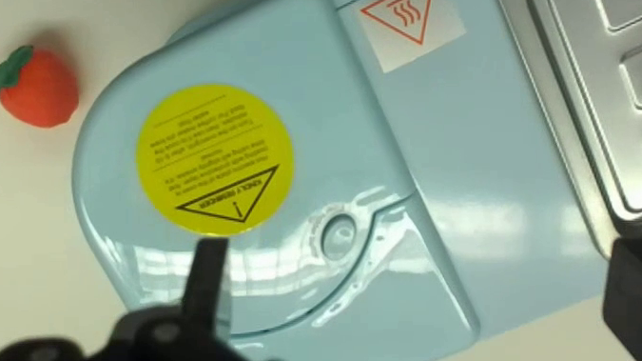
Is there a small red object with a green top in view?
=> Yes
Looking at this photo, what's the depth of the yellow round sticker seen at column 213, row 155?
=> Approximately 28.1 cm.
Checking: how far is the small round button seen at column 340, row 236 from my camera right now?
=> Approximately 29.3 cm.
How far is the point at column 176, row 110 from me, looking through this camera?
=> Approximately 27.5 cm.
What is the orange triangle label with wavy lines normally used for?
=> It is normally used to warn people about a hot surface.
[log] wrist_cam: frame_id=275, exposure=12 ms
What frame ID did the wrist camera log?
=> The wrist camera logged frame ID 275.
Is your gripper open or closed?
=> Open
